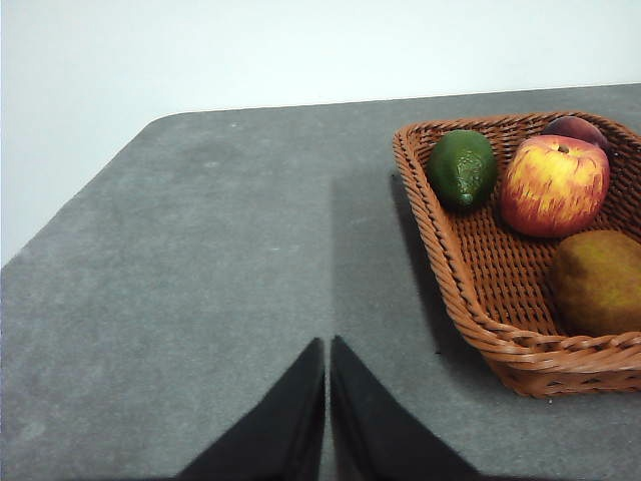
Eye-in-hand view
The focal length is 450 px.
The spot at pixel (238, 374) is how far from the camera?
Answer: It's 26.6 cm away.
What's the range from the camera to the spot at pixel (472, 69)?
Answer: Estimated at 67.8 cm.
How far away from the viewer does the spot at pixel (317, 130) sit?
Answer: About 60.8 cm.
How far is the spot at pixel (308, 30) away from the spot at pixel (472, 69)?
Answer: 24.7 cm
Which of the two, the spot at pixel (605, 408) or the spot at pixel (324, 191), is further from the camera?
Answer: The spot at pixel (324, 191) is farther.
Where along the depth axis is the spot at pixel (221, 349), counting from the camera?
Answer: The depth is 28.4 cm.
